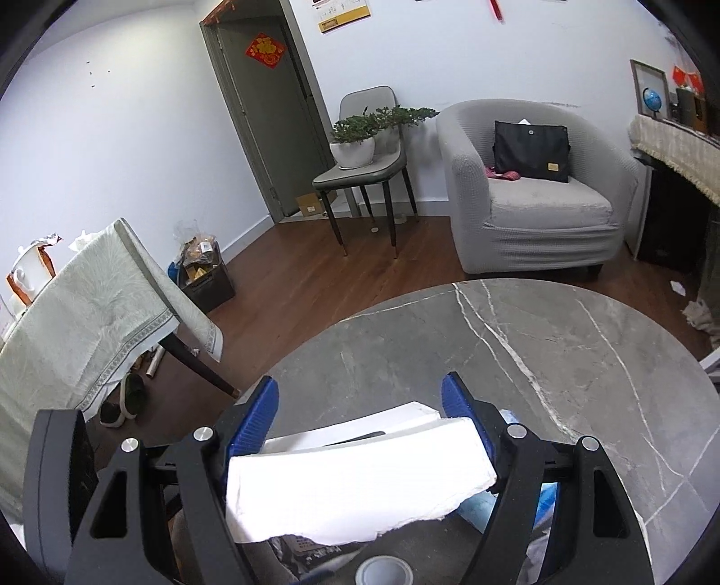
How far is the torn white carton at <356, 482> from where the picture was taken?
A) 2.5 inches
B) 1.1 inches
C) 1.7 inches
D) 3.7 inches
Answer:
A) 2.5 inches
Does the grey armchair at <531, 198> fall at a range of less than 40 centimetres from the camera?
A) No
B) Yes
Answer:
A) No
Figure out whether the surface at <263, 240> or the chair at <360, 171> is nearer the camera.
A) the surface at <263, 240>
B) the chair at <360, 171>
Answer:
B) the chair at <360, 171>
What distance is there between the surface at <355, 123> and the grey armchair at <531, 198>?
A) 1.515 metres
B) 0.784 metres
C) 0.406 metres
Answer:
B) 0.784 metres
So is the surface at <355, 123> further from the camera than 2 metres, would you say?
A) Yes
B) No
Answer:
B) No
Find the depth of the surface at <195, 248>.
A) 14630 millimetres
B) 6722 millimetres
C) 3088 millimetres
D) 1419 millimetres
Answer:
D) 1419 millimetres
